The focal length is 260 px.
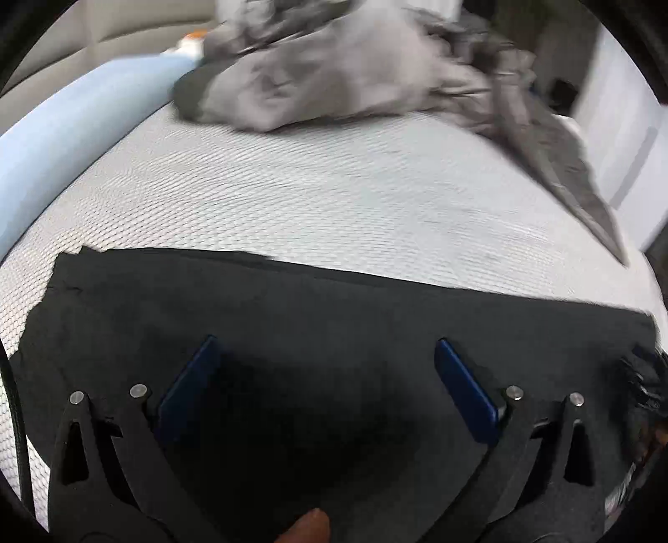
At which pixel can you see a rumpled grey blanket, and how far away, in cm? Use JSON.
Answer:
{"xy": [334, 75], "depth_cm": 28.9}

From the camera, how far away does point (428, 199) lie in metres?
0.329

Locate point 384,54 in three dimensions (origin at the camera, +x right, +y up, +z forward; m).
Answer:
(0.088, 0.324, 0.297)

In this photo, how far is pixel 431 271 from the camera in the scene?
9.69 inches

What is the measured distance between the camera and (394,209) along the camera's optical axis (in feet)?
0.983

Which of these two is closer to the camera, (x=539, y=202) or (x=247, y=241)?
(x=247, y=241)

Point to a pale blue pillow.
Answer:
[63,138]

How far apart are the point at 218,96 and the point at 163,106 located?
0.235 meters

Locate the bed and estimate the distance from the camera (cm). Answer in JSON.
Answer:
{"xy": [334, 188], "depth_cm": 30.5}

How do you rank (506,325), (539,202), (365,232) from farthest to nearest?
(539,202)
(365,232)
(506,325)

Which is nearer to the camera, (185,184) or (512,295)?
(512,295)

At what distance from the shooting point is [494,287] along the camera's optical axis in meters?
0.242

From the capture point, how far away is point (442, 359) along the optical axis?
104 millimetres

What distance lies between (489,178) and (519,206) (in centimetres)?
8.4

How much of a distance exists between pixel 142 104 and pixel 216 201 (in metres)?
0.373

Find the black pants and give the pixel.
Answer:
(334, 318)

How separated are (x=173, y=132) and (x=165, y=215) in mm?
240

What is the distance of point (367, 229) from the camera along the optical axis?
268 millimetres

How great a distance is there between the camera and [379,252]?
25.0cm

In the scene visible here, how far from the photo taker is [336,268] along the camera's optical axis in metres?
0.227

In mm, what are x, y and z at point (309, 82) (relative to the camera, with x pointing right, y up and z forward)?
(-26, 249, 295)
